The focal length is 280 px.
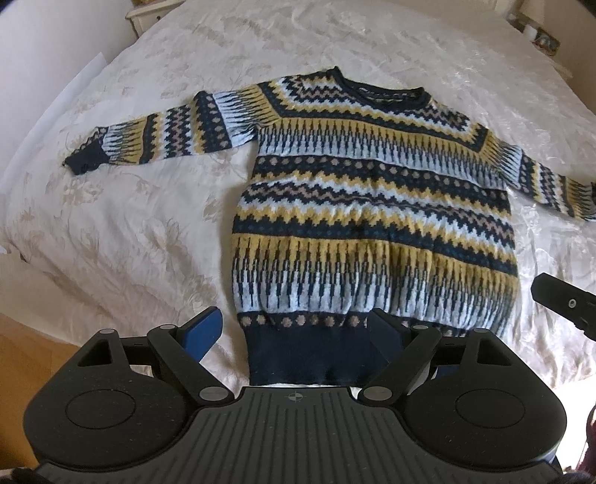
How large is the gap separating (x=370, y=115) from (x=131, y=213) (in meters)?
0.396

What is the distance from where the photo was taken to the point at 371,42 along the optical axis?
52.3 cm

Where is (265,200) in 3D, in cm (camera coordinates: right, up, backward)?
(-3.7, 6.2, -32.5)

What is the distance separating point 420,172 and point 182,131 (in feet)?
1.224

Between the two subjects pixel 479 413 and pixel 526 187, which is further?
pixel 526 187

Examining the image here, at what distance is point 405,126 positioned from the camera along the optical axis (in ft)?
1.332

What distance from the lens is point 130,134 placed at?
38.1 centimetres

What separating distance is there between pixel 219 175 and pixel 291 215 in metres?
0.130

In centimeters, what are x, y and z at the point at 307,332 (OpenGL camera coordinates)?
(1.2, -8.4, -28.9)

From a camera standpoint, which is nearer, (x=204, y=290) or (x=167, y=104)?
(x=204, y=290)

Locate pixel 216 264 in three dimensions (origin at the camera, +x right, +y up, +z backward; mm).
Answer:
(-91, -13, -307)

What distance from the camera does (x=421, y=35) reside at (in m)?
0.569

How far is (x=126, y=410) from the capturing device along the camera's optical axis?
4.9 cm

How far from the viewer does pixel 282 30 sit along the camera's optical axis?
21.33 inches

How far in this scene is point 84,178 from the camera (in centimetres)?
33.0

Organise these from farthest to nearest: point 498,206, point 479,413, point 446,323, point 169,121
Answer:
point 169,121
point 498,206
point 446,323
point 479,413

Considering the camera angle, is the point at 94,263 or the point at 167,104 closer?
the point at 94,263

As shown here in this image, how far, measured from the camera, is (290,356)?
0.285 metres

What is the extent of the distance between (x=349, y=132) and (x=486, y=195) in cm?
23.6

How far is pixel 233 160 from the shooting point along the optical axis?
382mm

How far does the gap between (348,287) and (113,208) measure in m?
0.325

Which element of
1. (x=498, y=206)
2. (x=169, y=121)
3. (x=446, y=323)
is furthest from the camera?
(x=169, y=121)

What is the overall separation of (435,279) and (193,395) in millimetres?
311
